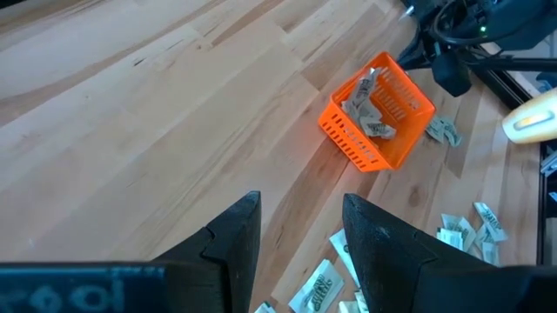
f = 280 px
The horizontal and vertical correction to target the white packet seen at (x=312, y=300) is 2.1 cm to the right and 17.2 cm down.
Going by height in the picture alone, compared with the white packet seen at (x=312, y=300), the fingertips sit higher.
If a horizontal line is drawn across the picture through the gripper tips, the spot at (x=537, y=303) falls below it.
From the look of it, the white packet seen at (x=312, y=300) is 27.9 cm from the camera.
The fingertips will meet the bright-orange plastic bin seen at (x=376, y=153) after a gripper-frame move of 9.8 cm to the right, 4.7 cm down and 20.6 cm forward.
